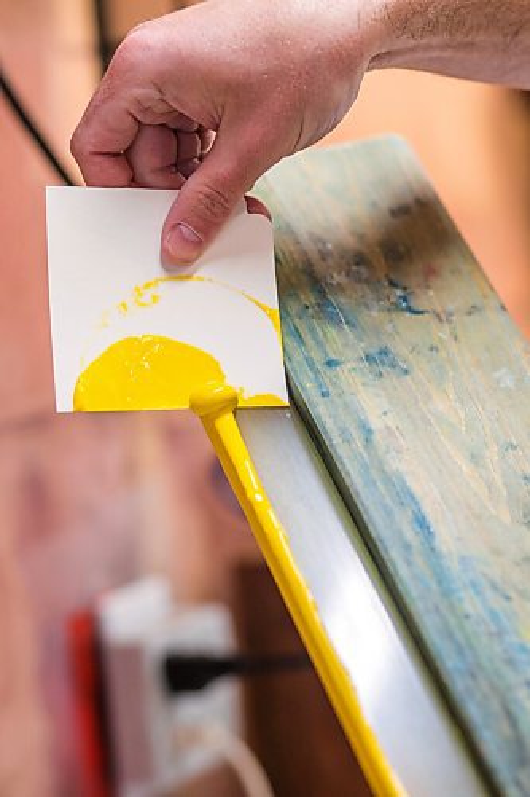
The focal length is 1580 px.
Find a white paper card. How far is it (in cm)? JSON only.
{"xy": [155, 297], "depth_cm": 66.3}
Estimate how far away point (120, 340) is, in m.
0.654
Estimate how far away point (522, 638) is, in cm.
59.2
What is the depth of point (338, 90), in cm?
68.9
